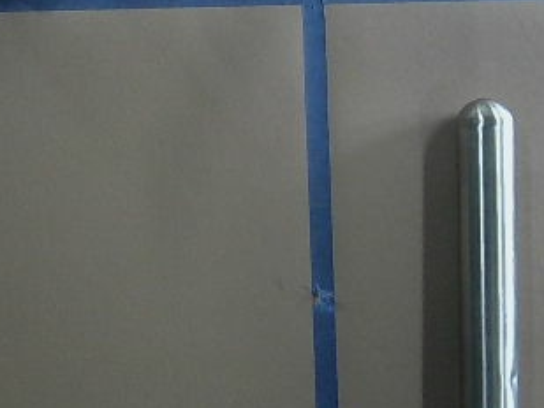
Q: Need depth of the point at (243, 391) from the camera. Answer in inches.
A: 14.3 in
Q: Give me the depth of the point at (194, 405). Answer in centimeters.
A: 36.4 cm
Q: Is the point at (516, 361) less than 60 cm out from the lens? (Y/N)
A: Y
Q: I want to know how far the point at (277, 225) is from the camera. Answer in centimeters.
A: 35.8 cm
